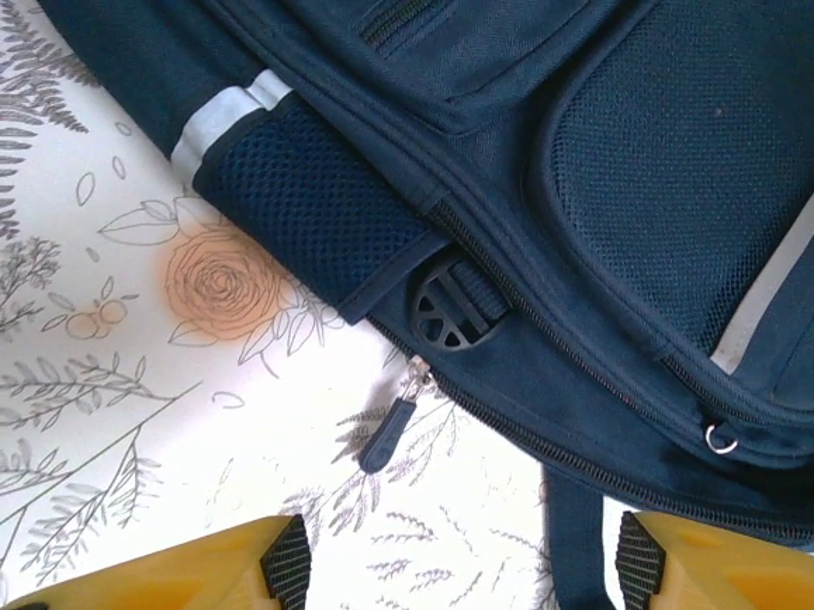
gripper tip distance to the black moulded plastic buckle near (453, 304) = 10 cm.
